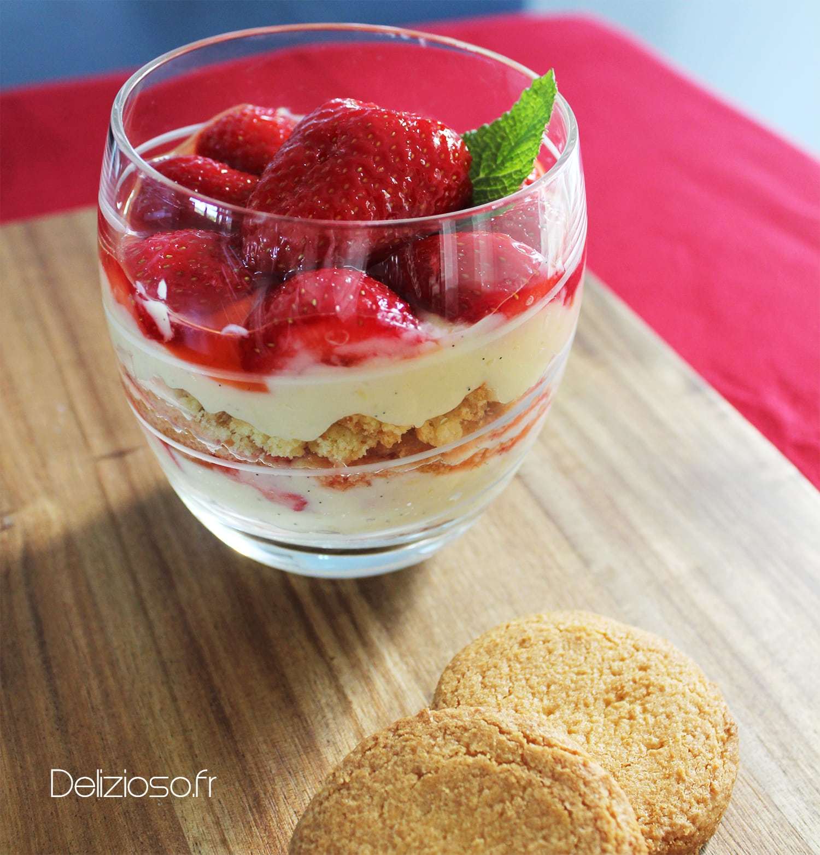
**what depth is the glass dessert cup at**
~22.5 cm

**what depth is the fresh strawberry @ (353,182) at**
~23.4 cm

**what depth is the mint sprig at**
~25.1 cm

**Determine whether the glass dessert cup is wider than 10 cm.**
No

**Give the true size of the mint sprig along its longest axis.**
~2.7 cm

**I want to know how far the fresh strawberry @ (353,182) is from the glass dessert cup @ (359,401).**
~3.7 cm

